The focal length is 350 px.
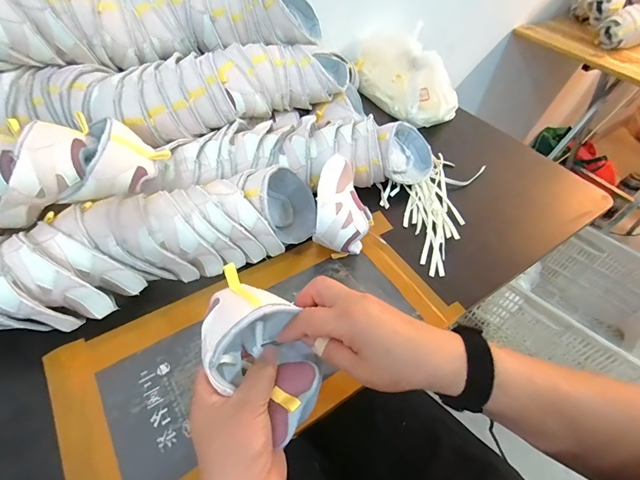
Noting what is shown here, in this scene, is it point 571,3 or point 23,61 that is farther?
point 571,3

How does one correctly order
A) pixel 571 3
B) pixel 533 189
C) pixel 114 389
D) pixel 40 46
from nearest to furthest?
pixel 114 389, pixel 40 46, pixel 533 189, pixel 571 3

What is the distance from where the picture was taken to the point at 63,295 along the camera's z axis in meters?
0.370

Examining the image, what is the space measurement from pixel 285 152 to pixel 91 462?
0.417 m

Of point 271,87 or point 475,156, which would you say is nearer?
point 271,87

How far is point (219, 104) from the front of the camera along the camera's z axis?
49.8 centimetres

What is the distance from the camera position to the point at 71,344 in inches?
15.76

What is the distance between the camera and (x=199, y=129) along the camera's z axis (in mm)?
506

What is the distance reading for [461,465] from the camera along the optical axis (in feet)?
1.544

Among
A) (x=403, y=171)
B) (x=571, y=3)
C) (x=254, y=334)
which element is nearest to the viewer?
(x=254, y=334)

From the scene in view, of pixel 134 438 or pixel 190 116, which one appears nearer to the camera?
pixel 134 438

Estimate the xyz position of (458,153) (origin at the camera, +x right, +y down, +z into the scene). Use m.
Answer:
(0.287, -0.179, 0.729)

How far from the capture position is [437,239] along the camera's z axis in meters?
0.531

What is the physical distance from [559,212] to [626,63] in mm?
744

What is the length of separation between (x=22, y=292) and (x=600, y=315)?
168.6 cm

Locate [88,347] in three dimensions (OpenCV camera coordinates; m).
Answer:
(-0.268, 0.124, 0.407)

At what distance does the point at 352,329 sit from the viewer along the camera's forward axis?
0.918 ft

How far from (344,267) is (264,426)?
25.5cm

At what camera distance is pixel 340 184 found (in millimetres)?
453

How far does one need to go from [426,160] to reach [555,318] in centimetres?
71.1

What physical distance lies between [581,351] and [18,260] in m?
1.262

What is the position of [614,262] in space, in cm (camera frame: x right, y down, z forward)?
(103.1, 7.8, 123.1)

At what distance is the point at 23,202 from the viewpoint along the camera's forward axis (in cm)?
35.7
